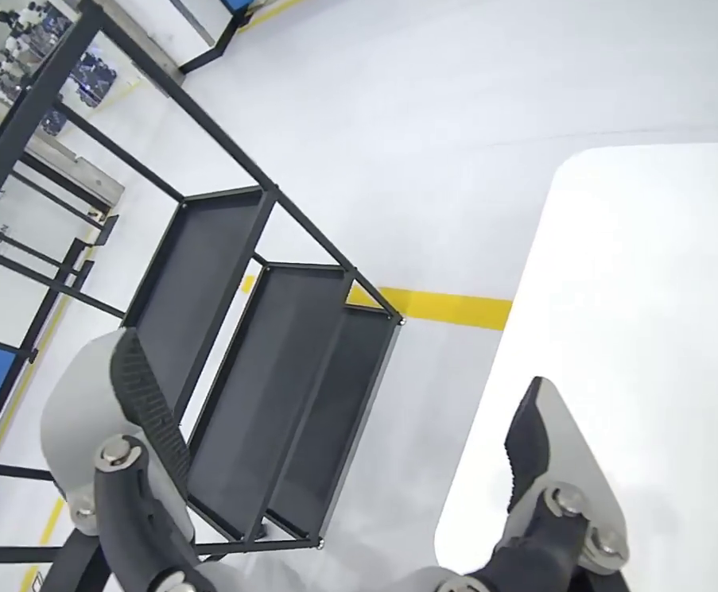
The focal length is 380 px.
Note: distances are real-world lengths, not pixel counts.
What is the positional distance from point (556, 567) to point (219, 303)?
28.94 inches

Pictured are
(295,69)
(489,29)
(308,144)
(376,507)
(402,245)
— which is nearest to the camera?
(376,507)

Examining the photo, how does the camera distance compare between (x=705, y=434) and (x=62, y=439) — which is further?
(x=705, y=434)

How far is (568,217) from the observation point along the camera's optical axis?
1.769 feet

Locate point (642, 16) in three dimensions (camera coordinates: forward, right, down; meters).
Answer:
(1.457, 0.992, -0.979)

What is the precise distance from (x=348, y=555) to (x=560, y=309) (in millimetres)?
926

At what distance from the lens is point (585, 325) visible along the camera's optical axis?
46.4 centimetres

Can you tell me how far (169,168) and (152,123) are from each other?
1.111m

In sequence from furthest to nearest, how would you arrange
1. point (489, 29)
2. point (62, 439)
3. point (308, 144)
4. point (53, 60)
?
point (308, 144) → point (489, 29) → point (53, 60) → point (62, 439)

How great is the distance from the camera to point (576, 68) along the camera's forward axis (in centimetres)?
148.8

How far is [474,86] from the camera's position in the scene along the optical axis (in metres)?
1.694

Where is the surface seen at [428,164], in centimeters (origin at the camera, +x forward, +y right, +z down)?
(160.3, 27.0, -50.8)

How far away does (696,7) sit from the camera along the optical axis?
4.490ft

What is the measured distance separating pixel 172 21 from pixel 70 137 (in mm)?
1548

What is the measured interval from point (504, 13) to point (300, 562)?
2.309 metres

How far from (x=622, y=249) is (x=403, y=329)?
33.43 inches

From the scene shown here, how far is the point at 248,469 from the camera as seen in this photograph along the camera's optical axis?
937 millimetres

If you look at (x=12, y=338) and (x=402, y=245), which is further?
(x=12, y=338)

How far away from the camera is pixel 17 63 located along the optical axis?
3.220 metres

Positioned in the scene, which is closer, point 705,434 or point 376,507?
point 705,434

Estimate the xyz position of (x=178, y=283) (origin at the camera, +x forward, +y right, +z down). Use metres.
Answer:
(0.868, -0.422, -0.033)

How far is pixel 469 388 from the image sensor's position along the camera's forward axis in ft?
3.628

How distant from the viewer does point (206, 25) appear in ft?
10.900
